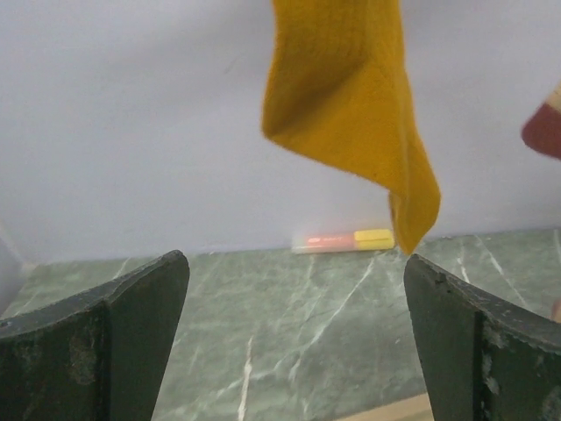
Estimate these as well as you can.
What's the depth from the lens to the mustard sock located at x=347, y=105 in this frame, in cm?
around 15.4 centimeters
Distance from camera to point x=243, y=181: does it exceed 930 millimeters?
no
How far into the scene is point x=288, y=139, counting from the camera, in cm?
around 16.2 centimeters
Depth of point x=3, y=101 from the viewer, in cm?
around 37.7 centimeters
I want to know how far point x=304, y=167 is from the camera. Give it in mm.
around 396 millimeters
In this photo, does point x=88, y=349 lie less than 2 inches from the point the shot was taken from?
no
